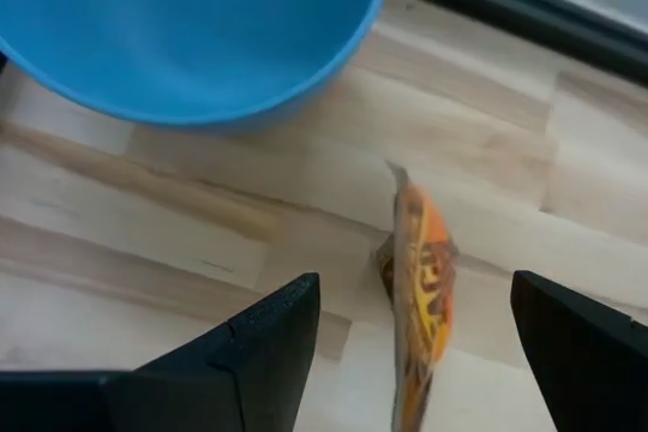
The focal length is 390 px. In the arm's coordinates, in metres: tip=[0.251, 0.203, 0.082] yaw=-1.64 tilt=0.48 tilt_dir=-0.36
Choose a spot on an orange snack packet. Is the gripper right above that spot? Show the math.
Orange snack packet: pixel (420, 282)
Going straight down, the gripper lands at: (414, 286)
Error right in the picture ≈ 0.003 m
Error up in the picture ≈ 0.000 m
Picture right, in the arm's axes = (cos(yaw), sin(yaw)) = (cos(-1.64), sin(-1.64)) = (-0.069, -0.998)
Picture up, in the arm's axes = (-sin(yaw), cos(yaw)) = (0.998, -0.069)
Move = error right × picture right + error up × picture up = 0.003 × (-0.069, -0.998) + 0.000 × (0.998, -0.069) = (0.000, -0.003) m
Goal = tip + move = (0.251, 0.203) + (0.000, -0.003) = (0.251, 0.200) m
Length of the move = √(0.000² + (-0.003)²) = 0.003 m
Lined up (within 0.02 m)? 0.003 < 0.02, so yes
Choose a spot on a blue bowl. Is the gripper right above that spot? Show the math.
Blue bowl: pixel (187, 54)
Going straight down, the gripper lands at: (414, 286)
Error right in the picture ≈ -0.099 m
Error up in the picture ≈ 0.114 m
Picture right, in the arm's axes = (cos(yaw), sin(yaw)) = (cos(-1.64), sin(-1.64)) = (-0.069, -0.998)
Picture up, in the arm's axes = (-sin(yaw), cos(yaw)) = (0.998, -0.069)
Move = error right × picture right + error up × picture up = -0.099 × (-0.069, -0.998) + 0.114 × (0.998, -0.069) = (0.121, 0.091) m
Goal = tip + move = (0.251, 0.203) + (0.121, 0.091) = (0.372, 0.294) m
Length of the move = √(0.121² + 0.091²) = 0.151 m
Lined up (within 0.02 m)? 0.151 ≥ 0.02, so no
